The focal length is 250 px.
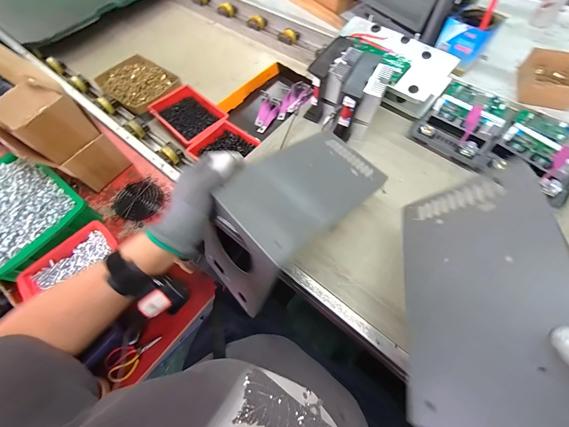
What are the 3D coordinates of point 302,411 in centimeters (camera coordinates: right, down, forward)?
(1.7, 19.0, 24.2)

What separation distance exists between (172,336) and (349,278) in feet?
2.132

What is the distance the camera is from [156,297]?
322 mm

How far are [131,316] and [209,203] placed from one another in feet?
2.160

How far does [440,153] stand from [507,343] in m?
0.422

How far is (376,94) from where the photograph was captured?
1.539 feet

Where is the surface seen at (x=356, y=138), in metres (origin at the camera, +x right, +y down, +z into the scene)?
(0.161, -0.166, 0.559)

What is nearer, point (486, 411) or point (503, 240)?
point (486, 411)

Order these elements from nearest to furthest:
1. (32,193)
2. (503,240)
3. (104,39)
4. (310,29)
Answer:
(503,240)
(32,193)
(310,29)
(104,39)

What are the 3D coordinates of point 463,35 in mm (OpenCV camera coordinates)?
(416, -412, 584)

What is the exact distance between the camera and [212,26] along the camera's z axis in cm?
94.0

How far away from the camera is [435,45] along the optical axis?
63.4 cm

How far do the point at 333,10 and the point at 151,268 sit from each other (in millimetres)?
910

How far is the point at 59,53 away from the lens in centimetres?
83.6

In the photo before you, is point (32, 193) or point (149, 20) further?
point (149, 20)

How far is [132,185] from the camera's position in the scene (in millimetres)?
531

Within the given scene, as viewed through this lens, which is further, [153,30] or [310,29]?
[153,30]

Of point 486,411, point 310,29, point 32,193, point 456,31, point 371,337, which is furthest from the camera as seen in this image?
point 310,29

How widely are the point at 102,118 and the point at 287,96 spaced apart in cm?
46.5

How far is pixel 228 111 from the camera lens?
707mm

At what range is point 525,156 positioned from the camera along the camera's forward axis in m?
0.489

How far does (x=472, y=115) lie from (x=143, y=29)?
1124 millimetres

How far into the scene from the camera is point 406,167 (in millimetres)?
539
